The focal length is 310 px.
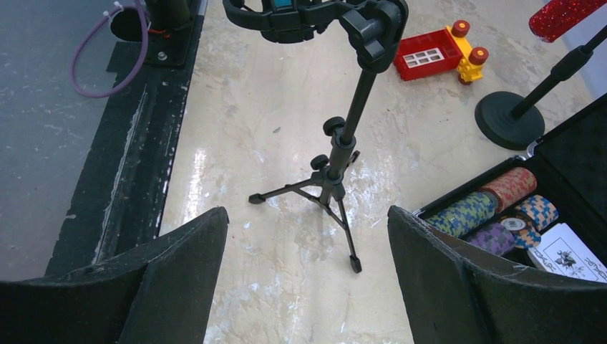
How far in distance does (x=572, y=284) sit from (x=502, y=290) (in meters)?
0.014

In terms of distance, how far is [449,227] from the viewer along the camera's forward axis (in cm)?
37.0

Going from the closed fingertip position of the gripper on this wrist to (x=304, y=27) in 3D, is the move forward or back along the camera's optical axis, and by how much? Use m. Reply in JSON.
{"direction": "forward", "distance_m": 0.033}

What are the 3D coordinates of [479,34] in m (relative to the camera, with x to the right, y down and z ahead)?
(0.332, -0.278, 0.601)

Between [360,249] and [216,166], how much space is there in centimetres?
22.5

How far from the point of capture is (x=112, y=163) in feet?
1.355

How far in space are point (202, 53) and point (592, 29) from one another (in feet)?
2.388

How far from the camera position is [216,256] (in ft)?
0.421

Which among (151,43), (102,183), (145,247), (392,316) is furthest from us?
(151,43)

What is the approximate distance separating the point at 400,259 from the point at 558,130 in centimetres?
42.2

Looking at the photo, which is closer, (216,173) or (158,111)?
(216,173)

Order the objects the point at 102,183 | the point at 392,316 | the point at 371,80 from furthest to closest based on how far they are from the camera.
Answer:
the point at 102,183
the point at 392,316
the point at 371,80

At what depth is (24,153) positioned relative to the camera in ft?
1.340

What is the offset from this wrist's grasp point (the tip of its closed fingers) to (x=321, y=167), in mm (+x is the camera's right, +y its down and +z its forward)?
(15, -36, 201)

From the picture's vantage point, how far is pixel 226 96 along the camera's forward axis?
48.6cm

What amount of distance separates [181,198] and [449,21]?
59.3 cm

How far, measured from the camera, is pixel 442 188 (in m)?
0.445

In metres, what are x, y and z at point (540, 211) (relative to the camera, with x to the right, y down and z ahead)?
(0.293, 0.045, 0.390)

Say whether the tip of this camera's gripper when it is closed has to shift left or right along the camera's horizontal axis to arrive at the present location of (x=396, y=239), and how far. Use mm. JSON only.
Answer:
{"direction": "right", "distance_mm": 40}

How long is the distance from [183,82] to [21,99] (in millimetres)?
226

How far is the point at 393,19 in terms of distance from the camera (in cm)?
15.8

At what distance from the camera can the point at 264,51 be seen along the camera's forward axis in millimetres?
533

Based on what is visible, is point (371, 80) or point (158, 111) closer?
point (371, 80)

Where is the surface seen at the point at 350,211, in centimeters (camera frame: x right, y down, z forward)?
(5.5, 4.8, 41.9)

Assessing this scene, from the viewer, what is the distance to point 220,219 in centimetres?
13.4

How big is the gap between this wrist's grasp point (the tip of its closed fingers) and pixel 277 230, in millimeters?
258

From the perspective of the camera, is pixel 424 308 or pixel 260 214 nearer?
pixel 424 308
